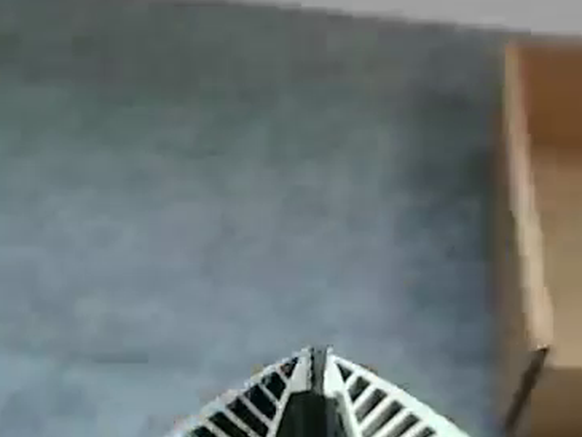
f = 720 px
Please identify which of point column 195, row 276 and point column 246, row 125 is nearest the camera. point column 195, row 276
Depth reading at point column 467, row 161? 34.1 cm
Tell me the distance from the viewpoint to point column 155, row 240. 30.1 cm
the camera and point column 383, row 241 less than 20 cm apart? no
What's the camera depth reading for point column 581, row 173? 33.6 cm
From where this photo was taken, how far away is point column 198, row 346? 27.2 cm
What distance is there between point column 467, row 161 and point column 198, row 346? 15.6 cm
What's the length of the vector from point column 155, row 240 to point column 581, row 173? 19.8 cm
